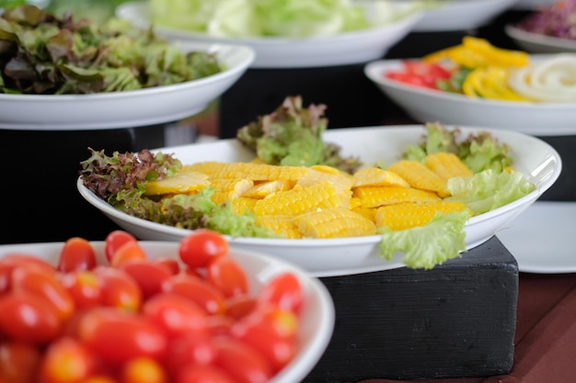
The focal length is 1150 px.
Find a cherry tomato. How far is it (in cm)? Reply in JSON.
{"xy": [120, 335], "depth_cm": 57.3}
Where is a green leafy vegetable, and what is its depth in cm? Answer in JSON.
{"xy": [294, 138], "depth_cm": 97.2}
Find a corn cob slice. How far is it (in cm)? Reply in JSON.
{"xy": [413, 213], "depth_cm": 81.7}
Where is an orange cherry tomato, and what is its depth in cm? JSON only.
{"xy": [44, 289], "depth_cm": 59.9}
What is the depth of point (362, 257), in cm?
74.2
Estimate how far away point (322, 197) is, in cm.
81.5
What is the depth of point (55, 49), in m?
0.955
